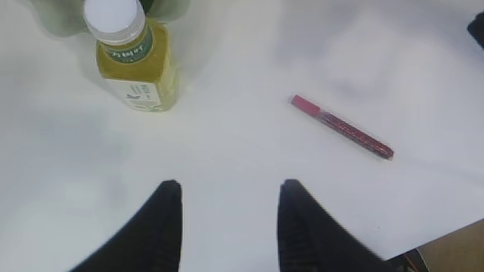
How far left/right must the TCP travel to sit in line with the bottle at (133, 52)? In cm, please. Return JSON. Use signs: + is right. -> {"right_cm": -7.4}
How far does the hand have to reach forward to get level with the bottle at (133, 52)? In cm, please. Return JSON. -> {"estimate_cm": 20.6}
